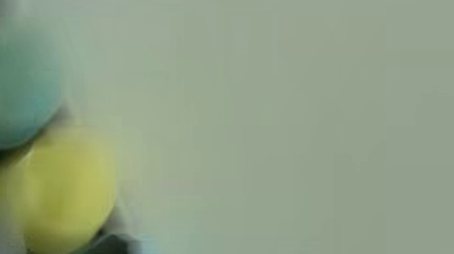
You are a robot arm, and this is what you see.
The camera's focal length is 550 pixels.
the yellow cup @ (49, 190) aperture needed = 0.080 m
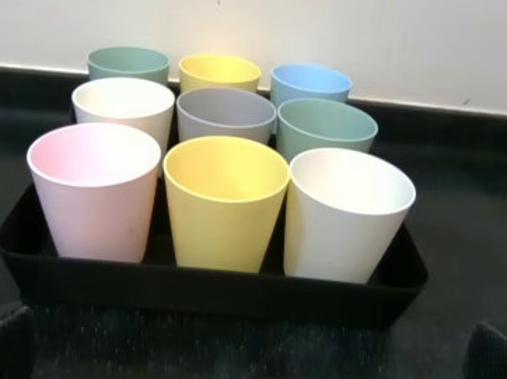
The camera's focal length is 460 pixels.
the white cup @ (350, 196) aperture needed = 0.065 m
